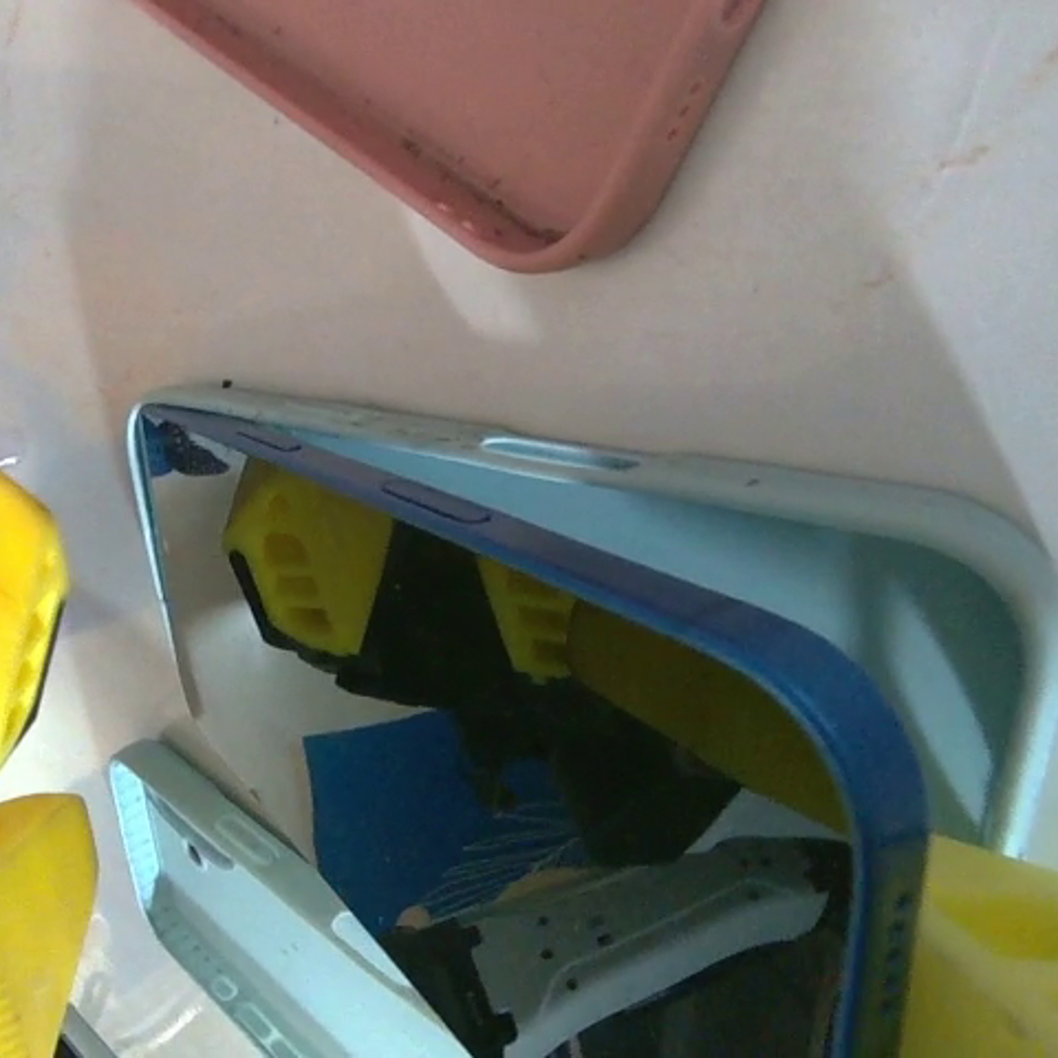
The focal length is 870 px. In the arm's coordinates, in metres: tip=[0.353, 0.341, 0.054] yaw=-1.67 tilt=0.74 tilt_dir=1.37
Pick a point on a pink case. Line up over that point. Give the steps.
Pink case: at (534, 122)
Where the gripper would land: (558, 728)
Gap right in the image ≈ -0.015 m
Gap up in the image ≈ 0.072 m
Image right, in the arm's axes = (cos(yaw), sin(yaw)) = (cos(-1.67), sin(-1.67)) = (-0.099, -0.995)
Image up, in the arm's axes = (-sin(yaw), cos(yaw)) = (0.995, -0.099)
Move = gap right · image right + gap up · image up = -0.015 · (-0.099, -0.995) + 0.072 · (0.995, -0.099) = (0.073, 0.008) m
Target = tip + move = (0.353, 0.341) + (0.073, 0.008) = (0.426, 0.349) m
Distance to move = √(0.073² + 0.008²) = 0.073 m
Already lined up (within 0.02 m)? 0.073 ≥ 0.02, so no
